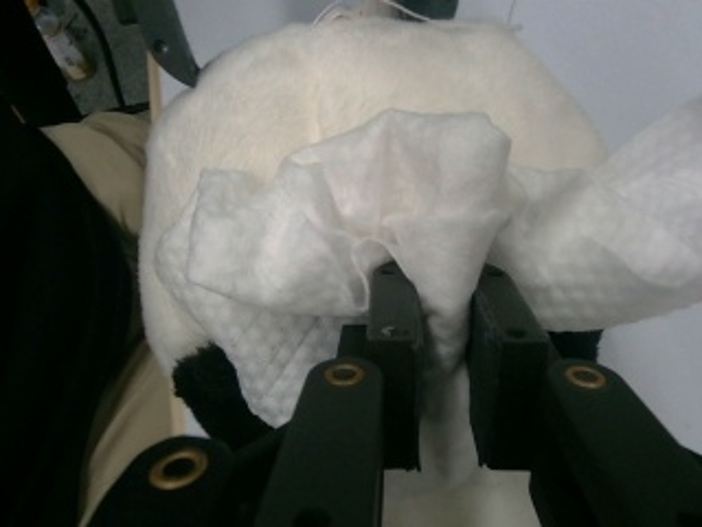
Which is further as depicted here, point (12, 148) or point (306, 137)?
point (12, 148)

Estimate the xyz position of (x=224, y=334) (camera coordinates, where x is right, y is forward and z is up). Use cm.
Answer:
(-2.7, 10.5, -1.5)

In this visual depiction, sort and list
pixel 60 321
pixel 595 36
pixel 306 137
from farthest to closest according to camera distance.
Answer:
pixel 60 321 > pixel 595 36 > pixel 306 137

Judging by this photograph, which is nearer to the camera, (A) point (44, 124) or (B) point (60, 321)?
(B) point (60, 321)

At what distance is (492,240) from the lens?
0.304 ft

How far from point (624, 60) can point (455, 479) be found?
0.881ft

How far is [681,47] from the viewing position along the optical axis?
0.263 meters

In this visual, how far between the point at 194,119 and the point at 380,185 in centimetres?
6.0

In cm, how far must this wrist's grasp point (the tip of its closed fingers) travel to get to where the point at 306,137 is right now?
4.9

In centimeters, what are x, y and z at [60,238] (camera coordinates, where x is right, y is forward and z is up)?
(-19.0, 32.7, 1.7)

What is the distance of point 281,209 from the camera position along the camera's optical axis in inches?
3.82

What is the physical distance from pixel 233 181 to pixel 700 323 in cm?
21.6

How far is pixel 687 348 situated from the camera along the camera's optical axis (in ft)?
0.669

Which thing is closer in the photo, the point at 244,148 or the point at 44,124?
the point at 244,148

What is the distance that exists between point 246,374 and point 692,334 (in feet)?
0.668

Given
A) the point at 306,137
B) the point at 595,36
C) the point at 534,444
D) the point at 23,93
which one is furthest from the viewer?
the point at 23,93

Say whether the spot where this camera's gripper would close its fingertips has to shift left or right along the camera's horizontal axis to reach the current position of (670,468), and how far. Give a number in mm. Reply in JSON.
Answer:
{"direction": "right", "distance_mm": 17}

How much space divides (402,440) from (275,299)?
0.036 m

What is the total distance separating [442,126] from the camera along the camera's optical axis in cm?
9.2

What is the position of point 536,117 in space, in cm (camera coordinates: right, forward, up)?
(5.2, 13.0, 4.1)

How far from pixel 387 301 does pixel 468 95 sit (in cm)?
7.6

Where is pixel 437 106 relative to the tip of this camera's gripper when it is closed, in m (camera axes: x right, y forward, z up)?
(0.006, 0.018, 0.050)

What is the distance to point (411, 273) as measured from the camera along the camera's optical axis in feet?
0.303

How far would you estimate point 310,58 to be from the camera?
0.131 m

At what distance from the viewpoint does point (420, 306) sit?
0.091 m

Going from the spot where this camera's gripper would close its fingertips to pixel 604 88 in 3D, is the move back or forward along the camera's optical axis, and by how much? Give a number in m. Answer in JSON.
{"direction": "forward", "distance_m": 0.146}

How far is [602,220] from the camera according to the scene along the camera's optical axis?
3.71 inches
